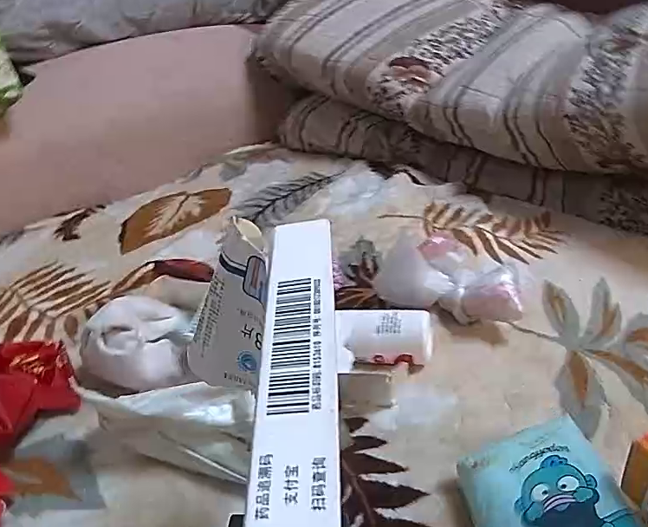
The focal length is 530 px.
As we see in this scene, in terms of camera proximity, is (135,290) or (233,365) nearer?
(233,365)

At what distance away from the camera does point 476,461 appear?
7.81 inches

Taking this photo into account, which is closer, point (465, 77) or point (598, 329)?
point (598, 329)

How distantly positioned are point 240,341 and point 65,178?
56.1cm

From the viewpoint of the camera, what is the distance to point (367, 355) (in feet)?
0.944

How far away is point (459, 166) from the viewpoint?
606 mm

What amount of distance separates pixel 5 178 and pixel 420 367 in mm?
530

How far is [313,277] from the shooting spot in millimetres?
116

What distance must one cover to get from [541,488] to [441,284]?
17.1 cm

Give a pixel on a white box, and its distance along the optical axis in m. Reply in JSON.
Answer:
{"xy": [294, 439], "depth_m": 0.084}

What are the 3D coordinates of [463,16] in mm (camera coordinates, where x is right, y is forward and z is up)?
(186, 653, 344)

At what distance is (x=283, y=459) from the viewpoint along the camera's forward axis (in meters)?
0.081

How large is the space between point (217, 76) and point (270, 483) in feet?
2.428

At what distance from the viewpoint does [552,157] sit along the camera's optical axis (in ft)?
1.619

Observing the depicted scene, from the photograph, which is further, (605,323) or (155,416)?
(605,323)

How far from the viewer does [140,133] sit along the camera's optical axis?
0.660m

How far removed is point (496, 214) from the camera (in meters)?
0.510

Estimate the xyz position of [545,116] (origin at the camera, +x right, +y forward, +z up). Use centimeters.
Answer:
(20.4, 45.9, 14.7)
